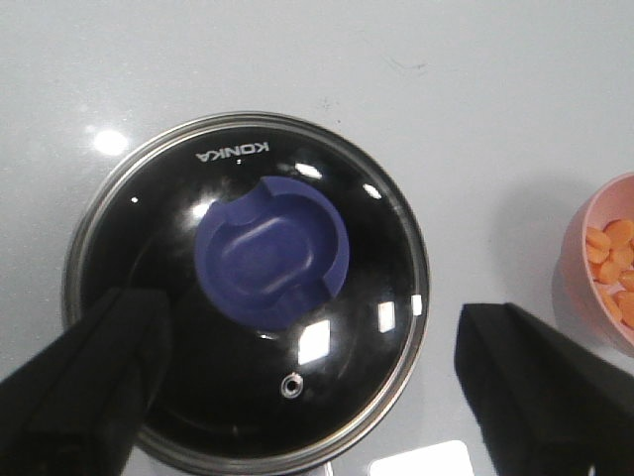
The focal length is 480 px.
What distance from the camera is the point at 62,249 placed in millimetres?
302

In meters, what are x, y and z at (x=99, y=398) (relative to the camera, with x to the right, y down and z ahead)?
(-0.033, 0.027, 0.074)

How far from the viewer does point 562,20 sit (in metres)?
0.451

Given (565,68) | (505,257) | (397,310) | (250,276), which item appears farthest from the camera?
(565,68)

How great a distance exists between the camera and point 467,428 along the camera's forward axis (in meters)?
0.316

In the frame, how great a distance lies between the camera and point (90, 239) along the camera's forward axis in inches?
8.71

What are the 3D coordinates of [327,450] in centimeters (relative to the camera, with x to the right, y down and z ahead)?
(0.4, 10.3, 21.4)

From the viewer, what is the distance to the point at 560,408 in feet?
0.254

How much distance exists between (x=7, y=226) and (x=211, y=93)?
0.515 ft

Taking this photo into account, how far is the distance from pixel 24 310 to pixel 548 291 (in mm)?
346

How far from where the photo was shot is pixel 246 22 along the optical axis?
38.0 centimetres

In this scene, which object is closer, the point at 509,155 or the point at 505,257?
the point at 505,257

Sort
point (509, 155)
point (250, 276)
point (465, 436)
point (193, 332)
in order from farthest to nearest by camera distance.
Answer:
1. point (509, 155)
2. point (465, 436)
3. point (193, 332)
4. point (250, 276)

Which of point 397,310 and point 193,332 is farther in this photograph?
point 397,310

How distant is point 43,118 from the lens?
32.4 centimetres

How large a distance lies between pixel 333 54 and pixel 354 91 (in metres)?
0.036

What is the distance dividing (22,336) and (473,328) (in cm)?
27.7

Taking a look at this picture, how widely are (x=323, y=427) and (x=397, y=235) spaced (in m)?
0.100

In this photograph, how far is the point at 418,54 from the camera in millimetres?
405

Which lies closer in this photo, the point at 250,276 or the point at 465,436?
the point at 250,276

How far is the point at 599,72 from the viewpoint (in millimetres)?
439

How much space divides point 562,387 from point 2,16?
1.330ft

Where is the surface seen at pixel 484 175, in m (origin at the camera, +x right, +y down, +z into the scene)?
(0.130, -0.032, 0.379)
